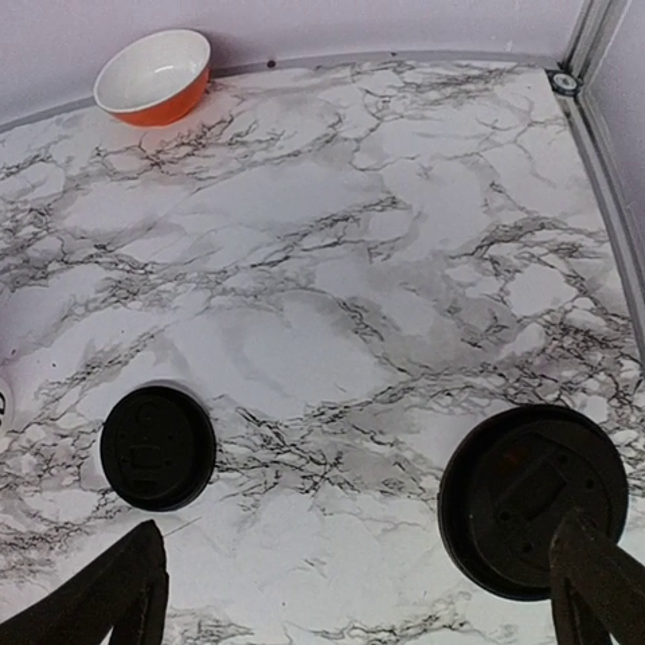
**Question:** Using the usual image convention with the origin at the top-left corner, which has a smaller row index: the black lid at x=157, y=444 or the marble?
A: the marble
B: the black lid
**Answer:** A: the marble

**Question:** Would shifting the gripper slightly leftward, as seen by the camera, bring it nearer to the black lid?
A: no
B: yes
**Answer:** B: yes

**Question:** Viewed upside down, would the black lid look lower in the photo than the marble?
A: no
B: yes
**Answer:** A: no

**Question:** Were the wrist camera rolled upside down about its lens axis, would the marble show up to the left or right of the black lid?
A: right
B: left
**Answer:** B: left

